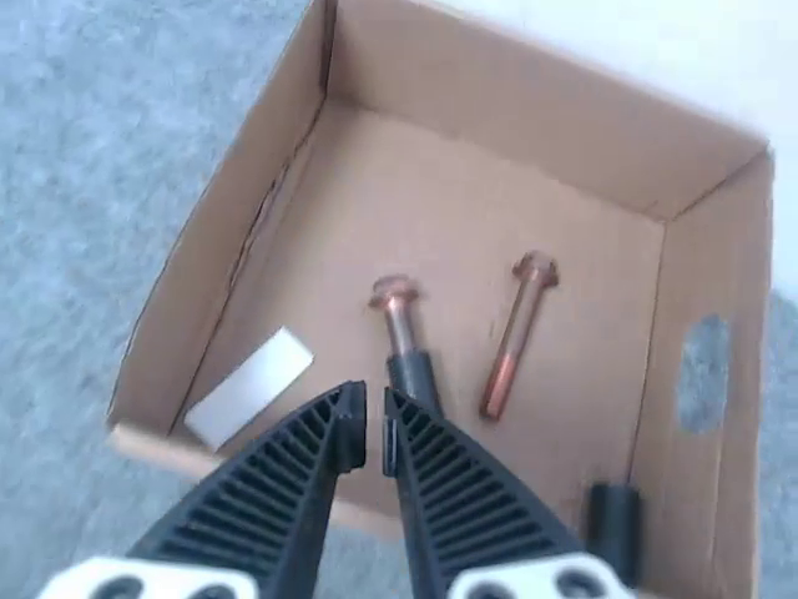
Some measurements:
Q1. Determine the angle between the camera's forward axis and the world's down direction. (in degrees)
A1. 21

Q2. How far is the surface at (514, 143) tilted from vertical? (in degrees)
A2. 9

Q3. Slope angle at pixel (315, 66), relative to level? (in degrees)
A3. 84

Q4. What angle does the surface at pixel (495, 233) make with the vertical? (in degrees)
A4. 90

